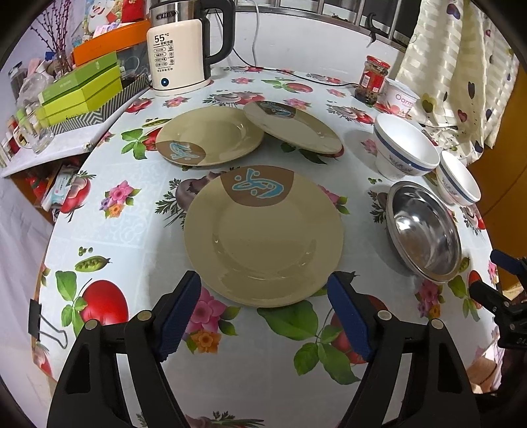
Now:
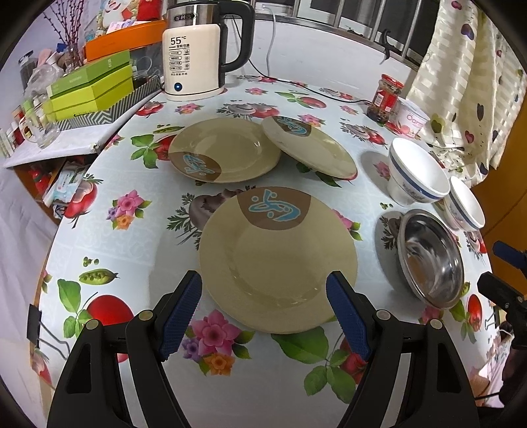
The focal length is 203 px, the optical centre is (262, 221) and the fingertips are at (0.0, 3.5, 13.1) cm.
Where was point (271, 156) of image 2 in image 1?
[255, 138]
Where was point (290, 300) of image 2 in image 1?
[276, 274]
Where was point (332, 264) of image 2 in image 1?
[319, 238]
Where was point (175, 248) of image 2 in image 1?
[162, 230]
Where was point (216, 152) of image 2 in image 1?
[201, 138]
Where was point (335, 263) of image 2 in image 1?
[322, 238]
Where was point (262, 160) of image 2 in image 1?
[246, 142]
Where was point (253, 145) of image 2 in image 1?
[236, 129]
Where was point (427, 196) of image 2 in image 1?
[416, 168]
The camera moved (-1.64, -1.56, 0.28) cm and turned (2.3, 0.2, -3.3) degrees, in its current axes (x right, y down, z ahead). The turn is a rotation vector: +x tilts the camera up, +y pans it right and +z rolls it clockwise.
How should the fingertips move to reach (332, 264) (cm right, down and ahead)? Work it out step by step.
In image 1: (319, 238)
Lens distortion: too large to triangulate
Depth by eye ≈ 18.4 cm
Right of the camera ≈ 6.7 cm
Down from the camera ≈ 4.2 cm
Offset = (right, down, depth) - fingertips = (6.7, 4.2, 18.4) - (0.0, 3.5, 13.1) = (6.7, 0.7, 5.3) cm
Would closing now pinch that exact spot? no
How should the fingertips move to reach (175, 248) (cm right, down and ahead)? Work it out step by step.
In image 1: (162, 230)
Lens distortion: too large to triangulate
Depth by eye ≈ 18.2 cm
Right of the camera ≈ -8.4 cm
Down from the camera ≈ 2.6 cm
Offset = (right, down, depth) - fingertips = (-8.4, 2.6, 18.2) - (0.0, 3.5, 13.1) = (-8.4, -0.9, 5.1) cm
Would closing now pinch that exact spot? no
